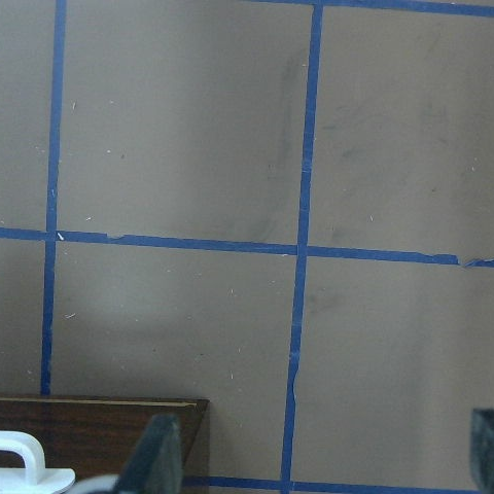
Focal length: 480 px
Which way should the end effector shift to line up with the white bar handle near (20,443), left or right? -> Left.
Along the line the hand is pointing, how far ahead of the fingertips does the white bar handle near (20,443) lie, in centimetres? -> 14 cm.
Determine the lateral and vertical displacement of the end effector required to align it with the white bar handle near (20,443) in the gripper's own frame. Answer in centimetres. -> 19 cm to the left / 8 cm down.
